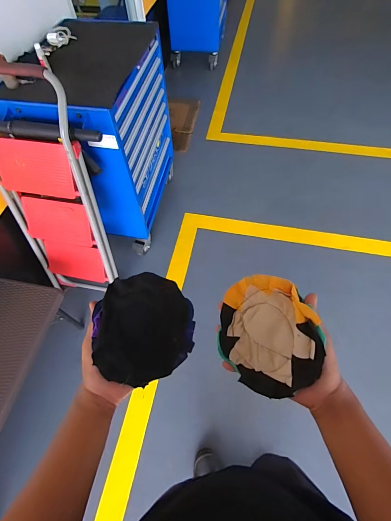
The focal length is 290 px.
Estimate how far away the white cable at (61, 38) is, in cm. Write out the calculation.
Edges: (48, 43), (70, 31)
Physical size: about 10.6 cm
Apparent size = sqrt((70 - 48)^2 + (43 - 31)^2) = 25 px
Distance from the camera = focal length * physical size / apparent size = 290 * 10.6 / 25 = 123.0 cm
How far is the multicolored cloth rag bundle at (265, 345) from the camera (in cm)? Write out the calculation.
Edges: (271, 275), (271, 398)
Physical size: about 17.4 cm
Apparent size = 398 - 275 = 123 px
Distance from the camera = focal length * physical size / apparent size = 290 * 17.4 / 123 = 41.0 cm
